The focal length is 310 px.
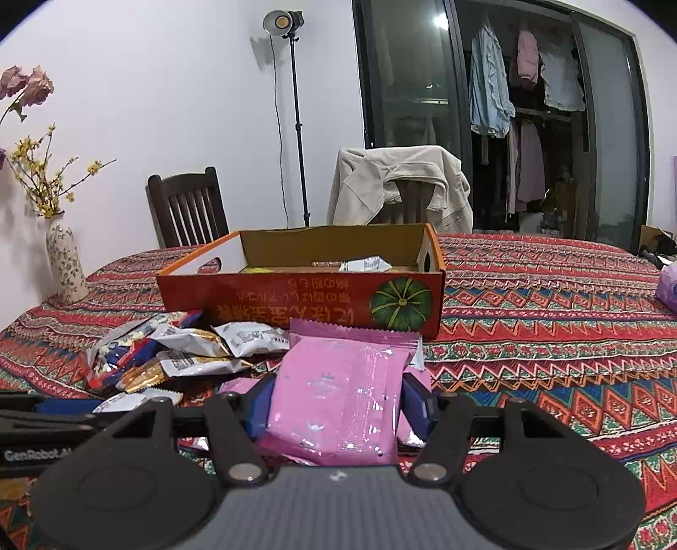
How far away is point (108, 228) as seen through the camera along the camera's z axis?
69.3cm

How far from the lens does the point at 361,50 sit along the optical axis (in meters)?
1.517

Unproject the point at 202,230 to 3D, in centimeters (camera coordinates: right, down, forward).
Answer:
(-53.1, -28.8, 111.1)

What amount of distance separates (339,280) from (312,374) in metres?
0.162

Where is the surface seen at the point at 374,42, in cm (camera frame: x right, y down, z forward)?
(22.7, -169.8, 149.8)

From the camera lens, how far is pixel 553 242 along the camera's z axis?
59.9cm

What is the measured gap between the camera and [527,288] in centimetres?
38.4

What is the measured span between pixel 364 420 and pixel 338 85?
203.2 cm

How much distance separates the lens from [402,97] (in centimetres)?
170.1

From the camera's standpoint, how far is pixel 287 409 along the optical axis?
0.384ft

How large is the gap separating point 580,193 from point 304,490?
410.2 centimetres

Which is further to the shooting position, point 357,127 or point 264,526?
point 357,127

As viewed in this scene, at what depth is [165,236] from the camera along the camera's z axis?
0.910 metres

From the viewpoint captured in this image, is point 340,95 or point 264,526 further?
point 340,95

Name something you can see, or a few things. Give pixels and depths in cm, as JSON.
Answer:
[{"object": "red box", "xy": [296, 296], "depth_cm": 30.4}, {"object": "pink snack packet", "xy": [338, 393], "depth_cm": 12.6}]

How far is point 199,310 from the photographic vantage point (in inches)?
13.08

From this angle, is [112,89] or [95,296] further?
[112,89]

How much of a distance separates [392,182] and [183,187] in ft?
2.583
